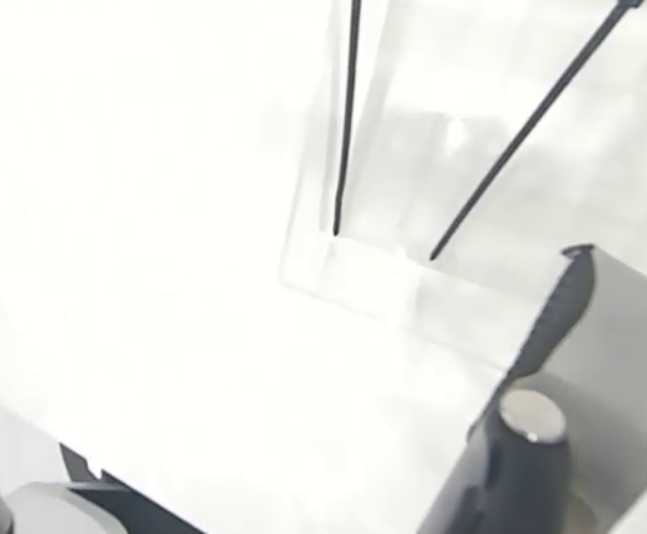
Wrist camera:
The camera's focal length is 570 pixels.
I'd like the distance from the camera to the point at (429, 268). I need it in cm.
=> It's roughly 19.8 cm from the lens.
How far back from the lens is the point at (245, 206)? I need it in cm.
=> Looks like 21.9 cm.
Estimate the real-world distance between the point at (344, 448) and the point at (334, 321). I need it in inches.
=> 2.4 in
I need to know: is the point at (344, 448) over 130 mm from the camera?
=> Yes
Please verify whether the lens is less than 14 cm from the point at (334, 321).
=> No
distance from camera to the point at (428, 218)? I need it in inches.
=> Around 7.5 in.
